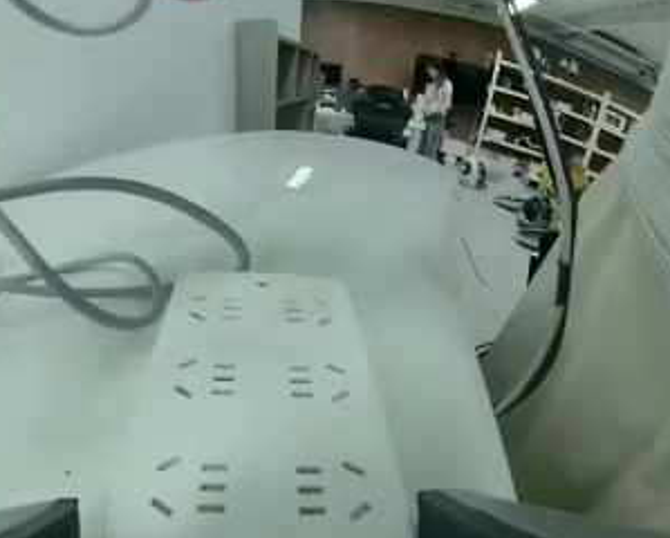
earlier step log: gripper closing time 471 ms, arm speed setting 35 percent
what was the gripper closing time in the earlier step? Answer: 471 ms
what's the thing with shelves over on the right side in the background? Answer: it's a white shelving rack with stuff on its shelves.
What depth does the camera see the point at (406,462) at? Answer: The depth of the point at (406,462) is 12.6 centimetres.
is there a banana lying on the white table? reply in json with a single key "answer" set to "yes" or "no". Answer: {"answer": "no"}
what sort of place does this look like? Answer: it looks like an office or lab room with desks and shelves.
